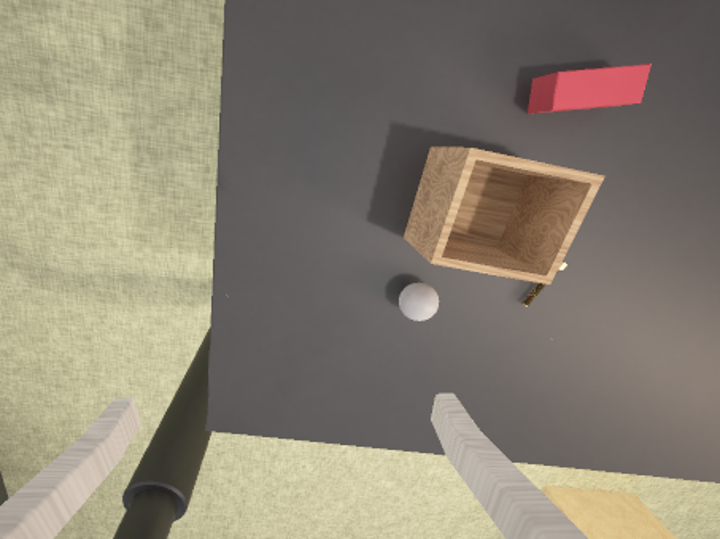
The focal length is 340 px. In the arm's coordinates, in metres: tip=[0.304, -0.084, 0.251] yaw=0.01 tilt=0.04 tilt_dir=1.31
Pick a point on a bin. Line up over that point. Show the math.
Bin: pixel (498, 213)
Where the gripper would land: (298, 239)
Gap right in the image ≈ 0.198 m
Gap up in the image ≈ 0.023 m
Image right, in the arm's axes = (cos(yaw), sin(yaw)) = (cos(0.01), sin(0.01)) = (1.000, 0.010)
Image up, in the arm's axes = (-sin(yaw), cos(yaw)) = (-0.010, 1.000)
Move = gap right × image right + gap up × image up = 0.198 × (1.000, 0.010) + 0.023 × (-0.010, 1.000) = (0.198, 0.025) m
Goal = tip + move = (0.304, -0.084) + (0.198, 0.025) = (0.502, -0.059) m
Length of the move = √(0.198² + 0.025²) = 0.200 m
Lined up before the move (within 0.02 m)? 0.200 ≥ 0.02, so no
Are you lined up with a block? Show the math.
Block: pixel (588, 88)
Where the gripper would land: (298, 239)
Gap right in the image ≈ 0.232 m
Gap up in the image ≈ 0.126 m
Image right, in the arm's axes = (cos(yaw), sin(yaw)) = (cos(0.01), sin(0.01)) = (1.000, 0.010)
Image up, in the arm's axes = (-sin(yaw), cos(yaw)) = (-0.010, 1.000)
Move = gap right × image right + gap up × image up = 0.232 × (1.000, 0.010) + 0.126 × (-0.010, 1.000) = (0.231, 0.128) m
Goal = tip + move = (0.304, -0.084) + (0.231, 0.128) = (0.535, 0.044) m
Length of the move = √(0.231² + 0.128²) = 0.264 m
Lined up (within 0.02 m)? 0.264 ≥ 0.02, so no
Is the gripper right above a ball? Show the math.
Ball: pixel (418, 301)
Where the gripper would land: (298, 239)
Gap right in the image ≈ 0.118 m
Gap up in the image ≈ -0.055 m
Image right, in the arm's axes = (cos(yaw), sin(yaw)) = (cos(0.01), sin(0.01)) = (1.000, 0.010)
Image up, in the arm's axes = (-sin(yaw), cos(yaw)) = (-0.010, 1.000)
Move = gap right × image right + gap up × image up = 0.118 × (1.000, 0.010) + (-0.055) × (-0.010, 1.000) = (0.119, -0.054) m
Goal = tip + move = (0.304, -0.084) + (0.119, -0.054) = (0.423, -0.138) m
Length of the move = √(0.119² + (-0.054)²) = 0.131 m
Lined up (within 0.02 m)? 0.131 ≥ 0.02, so no
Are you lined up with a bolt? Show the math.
Bolt: pixel (539, 288)
Where the gripper would land: (298, 239)
Gap right in the image ≈ 0.256 m
Gap up in the image ≈ -0.057 m
Image right, in the arm's axes = (cos(yaw), sin(yaw)) = (cos(0.01), sin(0.01)) = (1.000, 0.010)
Image up, in the arm's axes = (-sin(yaw), cos(yaw)) = (-0.010, 1.000)
Move = gap right × image right + gap up × image up = 0.256 × (1.000, 0.010) + (-0.057) × (-0.010, 1.000) = (0.257, -0.054) m
Goal = tip + move = (0.304, -0.084) + (0.257, -0.054) = (0.561, -0.138) m
Length of the move = √(0.257² + (-0.054)²) = 0.263 m
Lined up (within 0.02 m)? 0.263 ≥ 0.02, so no
